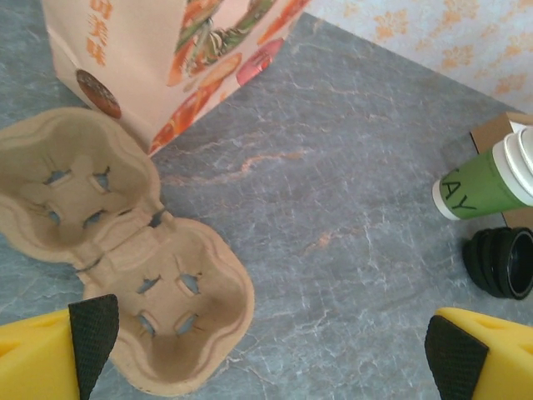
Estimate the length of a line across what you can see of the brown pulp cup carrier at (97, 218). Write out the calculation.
Real span ≈ 21.5 cm
Endpoints: (16, 123), (220, 362)
Span in the image = √((220 − 16)² + (362 − 123)²) = 314 px
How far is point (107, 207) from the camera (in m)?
0.268
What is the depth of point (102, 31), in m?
0.204
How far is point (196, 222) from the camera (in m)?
0.254
